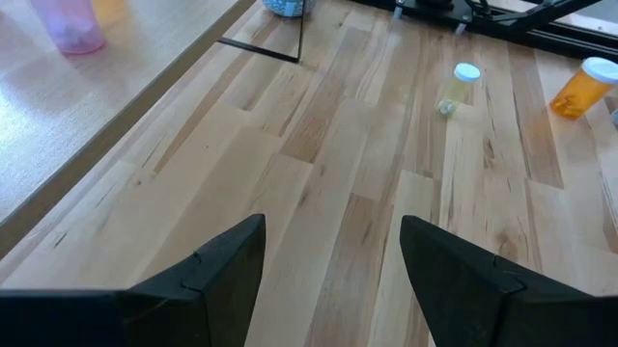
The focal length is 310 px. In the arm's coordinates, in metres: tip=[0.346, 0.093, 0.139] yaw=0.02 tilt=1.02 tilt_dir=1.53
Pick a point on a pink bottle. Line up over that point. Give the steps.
Pink bottle: pixel (68, 17)
Going straight down, the gripper lands at: (306, 329)
Gap right in the image ≈ -0.147 m
Gap up in the image ≈ 0.124 m
Image right, in the arm's axes = (cos(yaw), sin(yaw)) = (cos(0.02), sin(0.02)) = (1.000, 0.020)
Image up, in the arm's axes = (-sin(yaw), cos(yaw)) = (-0.020, 1.000)
Move = gap right × image right + gap up × image up = -0.147 × (1.000, 0.020) + 0.124 × (-0.020, 1.000) = (-0.149, 0.121) m
Target = tip + move = (0.346, 0.093) + (-0.149, 0.121) = (0.197, 0.214) m
Length of the move = √((-0.149)² + 0.121²) = 0.192 m
Lined up before the move (within 0.02 m)? 0.192 ≥ 0.02, so no
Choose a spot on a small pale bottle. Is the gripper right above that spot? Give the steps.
Small pale bottle: pixel (466, 73)
Going straight down, the gripper lands at: (306, 329)
Gap right in the image ≈ 0.169 m
Gap up in the image ≈ 0.245 m
Image right, in the arm's axes = (cos(yaw), sin(yaw)) = (cos(0.02), sin(0.02)) = (1.000, 0.020)
Image up, in the arm's axes = (-sin(yaw), cos(yaw)) = (-0.020, 1.000)
Move = gap right × image right + gap up × image up = 0.169 × (1.000, 0.020) + 0.245 × (-0.020, 1.000) = (0.164, 0.248) m
Target = tip + move = (0.346, 0.093) + (0.164, 0.248) = (0.510, 0.341) m
Length of the move = √(0.164² + 0.248²) = 0.297 m
Lined up (within 0.02 m)? 0.297 ≥ 0.02, so no
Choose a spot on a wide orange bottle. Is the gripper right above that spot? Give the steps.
Wide orange bottle: pixel (593, 81)
Going straight down, the gripper lands at: (306, 329)
Gap right in the image ≈ 0.334 m
Gap up in the image ≈ 0.261 m
Image right, in the arm's axes = (cos(yaw), sin(yaw)) = (cos(0.02), sin(0.02)) = (1.000, 0.020)
Image up, in the arm's axes = (-sin(yaw), cos(yaw)) = (-0.020, 1.000)
Move = gap right × image right + gap up × image up = 0.334 × (1.000, 0.020) + 0.261 × (-0.020, 1.000) = (0.329, 0.268) m
Target = tip + move = (0.346, 0.093) + (0.329, 0.268) = (0.675, 0.361) m
Length of the move = √(0.329² + 0.268²) = 0.424 m
Lined up (within 0.02 m)? 0.424 ≥ 0.02, so no
